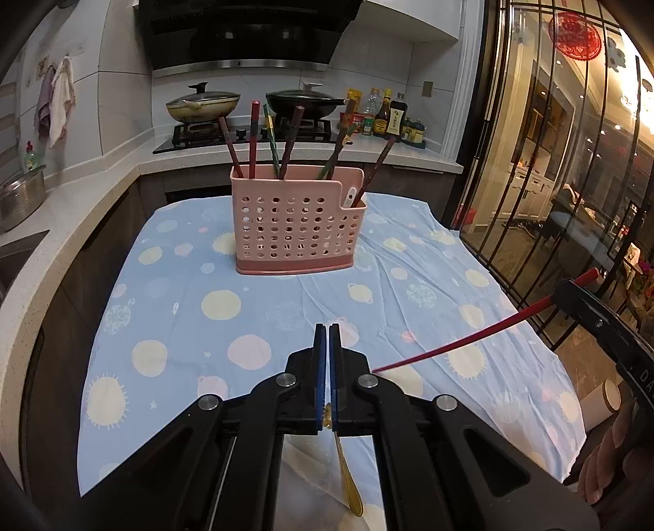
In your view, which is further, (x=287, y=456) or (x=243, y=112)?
(x=243, y=112)

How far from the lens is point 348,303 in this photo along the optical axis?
34.0 cm

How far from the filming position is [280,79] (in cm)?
101.4

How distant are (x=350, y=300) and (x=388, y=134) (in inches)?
43.24

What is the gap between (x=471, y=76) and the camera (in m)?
0.77

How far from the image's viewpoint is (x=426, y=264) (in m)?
0.44

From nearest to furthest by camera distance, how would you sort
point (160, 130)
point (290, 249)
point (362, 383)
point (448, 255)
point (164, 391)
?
point (362, 383) → point (164, 391) → point (290, 249) → point (448, 255) → point (160, 130)

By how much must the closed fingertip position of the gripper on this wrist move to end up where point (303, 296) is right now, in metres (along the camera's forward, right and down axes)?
(0.207, -0.033, 0.008)

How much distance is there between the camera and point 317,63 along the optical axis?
3.149ft

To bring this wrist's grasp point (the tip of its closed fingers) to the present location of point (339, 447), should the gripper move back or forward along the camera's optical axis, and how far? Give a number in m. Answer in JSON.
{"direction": "forward", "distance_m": 0.059}

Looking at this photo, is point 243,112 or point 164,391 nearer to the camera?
point 164,391

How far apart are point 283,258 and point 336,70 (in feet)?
4.14

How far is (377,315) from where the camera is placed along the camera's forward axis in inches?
12.89

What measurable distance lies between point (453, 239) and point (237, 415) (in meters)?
0.57

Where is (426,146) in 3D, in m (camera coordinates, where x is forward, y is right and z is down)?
(1.182, 0.534, -0.642)

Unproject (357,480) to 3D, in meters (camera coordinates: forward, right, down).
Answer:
(0.163, 0.027, 0.193)

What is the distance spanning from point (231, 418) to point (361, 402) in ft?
0.14

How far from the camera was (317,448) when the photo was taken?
7.34 inches

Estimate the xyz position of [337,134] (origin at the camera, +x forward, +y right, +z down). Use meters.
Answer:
(1.026, 0.043, -0.591)

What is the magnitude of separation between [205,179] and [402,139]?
3.267 feet

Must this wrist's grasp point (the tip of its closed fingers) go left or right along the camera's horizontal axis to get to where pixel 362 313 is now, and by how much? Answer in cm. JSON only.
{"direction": "right", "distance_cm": 4.7}

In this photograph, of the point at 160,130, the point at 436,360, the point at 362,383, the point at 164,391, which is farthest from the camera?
the point at 160,130

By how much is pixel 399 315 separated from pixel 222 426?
11.91 inches

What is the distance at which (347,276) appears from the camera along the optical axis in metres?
0.38

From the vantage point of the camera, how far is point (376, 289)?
1.209 feet

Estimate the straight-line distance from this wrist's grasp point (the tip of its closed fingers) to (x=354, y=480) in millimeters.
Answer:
163

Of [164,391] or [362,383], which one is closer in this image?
[362,383]
